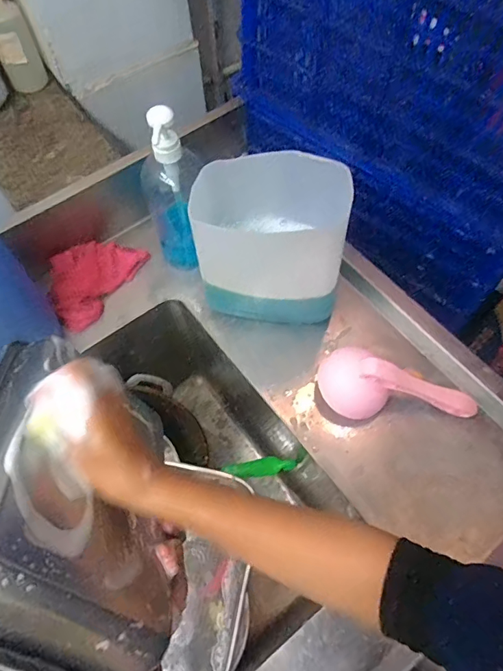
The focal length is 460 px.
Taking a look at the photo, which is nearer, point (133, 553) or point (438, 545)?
point (133, 553)

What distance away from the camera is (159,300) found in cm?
71.0

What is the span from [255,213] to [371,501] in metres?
0.404

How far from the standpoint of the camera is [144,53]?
0.912m

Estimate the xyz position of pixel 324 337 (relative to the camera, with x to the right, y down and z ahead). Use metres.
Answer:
(0.105, 0.002, 0.669)

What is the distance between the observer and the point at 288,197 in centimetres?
60.7

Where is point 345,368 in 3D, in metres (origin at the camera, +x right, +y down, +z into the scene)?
(0.116, 0.040, 0.575)

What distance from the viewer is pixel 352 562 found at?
13.78 inches

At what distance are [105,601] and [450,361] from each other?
499mm

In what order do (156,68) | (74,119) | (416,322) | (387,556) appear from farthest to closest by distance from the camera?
(156,68) > (74,119) > (416,322) > (387,556)

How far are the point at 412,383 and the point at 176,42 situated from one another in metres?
0.806

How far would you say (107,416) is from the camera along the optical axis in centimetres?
36.6

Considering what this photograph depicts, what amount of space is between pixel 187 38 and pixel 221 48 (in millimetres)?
254

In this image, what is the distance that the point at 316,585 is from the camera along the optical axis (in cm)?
35.4

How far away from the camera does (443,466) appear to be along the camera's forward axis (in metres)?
0.588

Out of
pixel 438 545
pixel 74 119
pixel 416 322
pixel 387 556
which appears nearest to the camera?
pixel 387 556

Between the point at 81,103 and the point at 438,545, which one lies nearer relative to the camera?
the point at 438,545

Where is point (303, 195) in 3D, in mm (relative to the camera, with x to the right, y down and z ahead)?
(67, -177, 589)

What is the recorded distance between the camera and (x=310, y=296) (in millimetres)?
615

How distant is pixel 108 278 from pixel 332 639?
0.553 meters

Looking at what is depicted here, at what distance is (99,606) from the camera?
0.306 m

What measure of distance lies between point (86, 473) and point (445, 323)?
0.501 m
